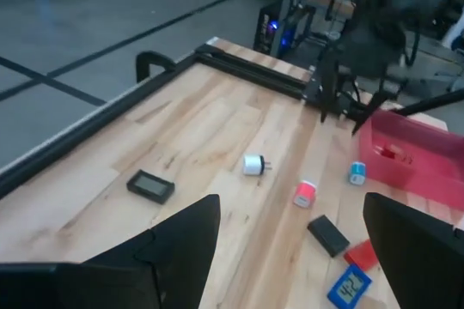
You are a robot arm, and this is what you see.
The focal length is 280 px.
| the small red charger block at <359, 256> horizontal side vs hand | Right |
| hand-cam up/down offset from the gripper's centerline to the blue clock | 244 millimetres down |
| lateral correction for the blue clock | Right |
